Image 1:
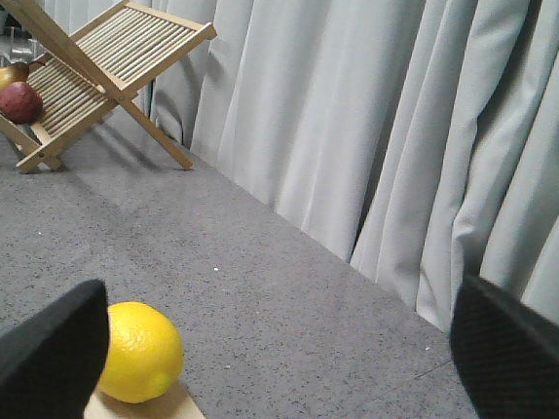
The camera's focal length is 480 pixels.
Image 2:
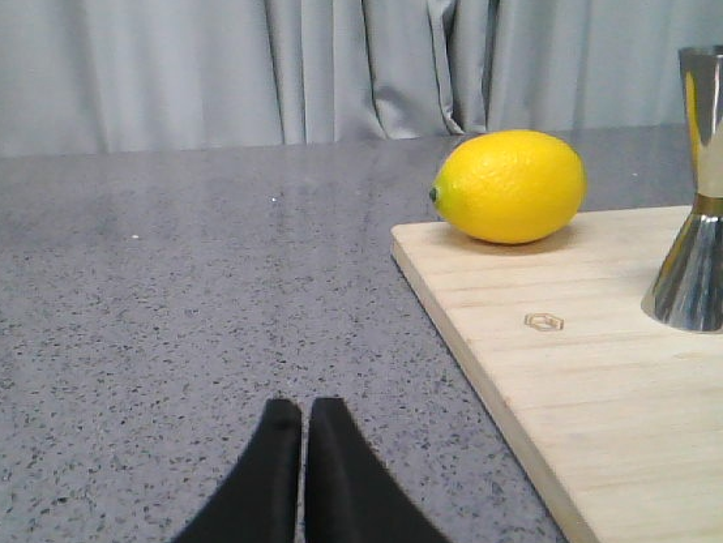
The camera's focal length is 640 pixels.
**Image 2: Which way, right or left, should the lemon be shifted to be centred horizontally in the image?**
left

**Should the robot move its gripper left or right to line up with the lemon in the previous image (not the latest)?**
left

